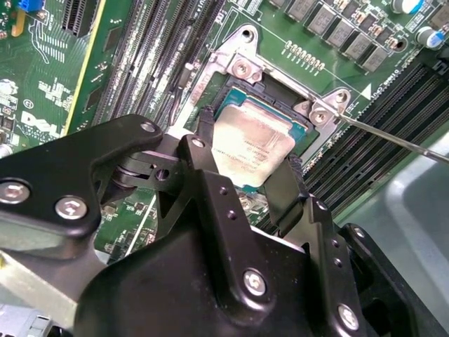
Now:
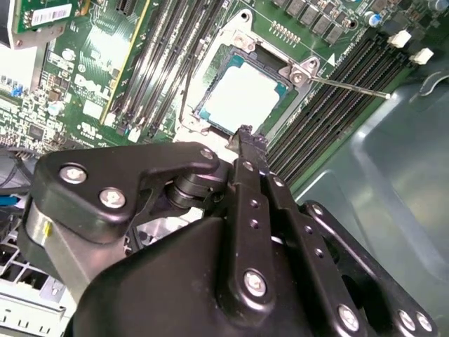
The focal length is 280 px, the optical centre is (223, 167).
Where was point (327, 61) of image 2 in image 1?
[361, 93]
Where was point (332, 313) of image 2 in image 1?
on the gripper
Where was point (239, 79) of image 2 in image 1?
[240, 121]
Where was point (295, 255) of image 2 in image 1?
on the gripper
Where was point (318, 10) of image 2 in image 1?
[352, 26]
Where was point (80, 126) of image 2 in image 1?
hidden
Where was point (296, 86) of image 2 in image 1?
[317, 127]
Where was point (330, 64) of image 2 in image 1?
[365, 97]
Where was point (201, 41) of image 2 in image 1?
[188, 66]
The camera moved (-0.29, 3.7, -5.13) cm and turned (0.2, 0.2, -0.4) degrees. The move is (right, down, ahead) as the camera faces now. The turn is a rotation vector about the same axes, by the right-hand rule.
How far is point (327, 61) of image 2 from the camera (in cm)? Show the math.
In image 1: (361, 93)
Lens distortion: small
Corrected for the turn = (361, 93) rotated by (-0.2, -0.2, 0.4) degrees = (360, 95)
Parallax in y = 95 - 61 = 34 px
Pixels from centre = 95 - 167 = -72 px
Depth = (focal length × move down - pixels from centre × move ahead) / parallax = (280 × 3.7 - (-72) × (-5.13)) / 34 = (1036 - 369.36) / 34 = 666.64 / 34 = 19.6 cm
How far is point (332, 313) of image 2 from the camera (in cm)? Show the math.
In image 1: it moves with the camera, so can't triangulate
Estimated depth ≈ 6.3 cm
